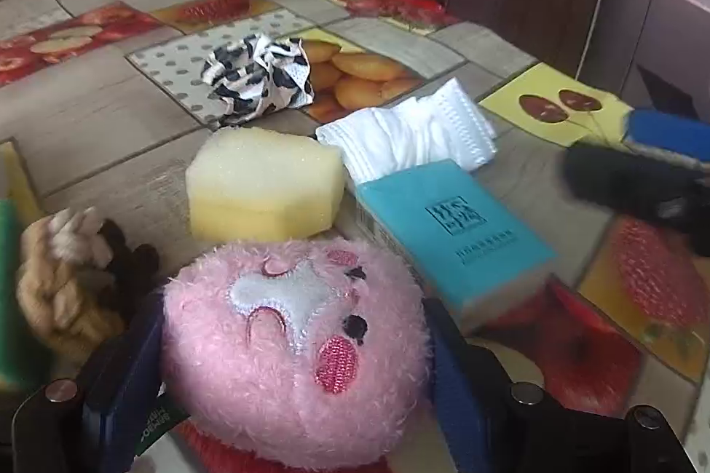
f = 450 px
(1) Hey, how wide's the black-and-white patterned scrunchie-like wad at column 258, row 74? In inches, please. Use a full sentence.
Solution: The real width of the black-and-white patterned scrunchie-like wad at column 258, row 74 is roughly 2.2 in.
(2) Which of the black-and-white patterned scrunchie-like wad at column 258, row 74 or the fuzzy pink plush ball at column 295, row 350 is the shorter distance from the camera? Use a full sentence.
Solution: Of the black-and-white patterned scrunchie-like wad at column 258, row 74 and the fuzzy pink plush ball at column 295, row 350, the shallower in depth is the fuzzy pink plush ball.
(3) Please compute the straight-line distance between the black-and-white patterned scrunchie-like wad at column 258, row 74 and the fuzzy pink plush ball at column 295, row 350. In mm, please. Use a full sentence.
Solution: Measured point to point, the black-and-white patterned scrunchie-like wad at column 258, row 74 and the fuzzy pink plush ball at column 295, row 350 are 189 mm apart.
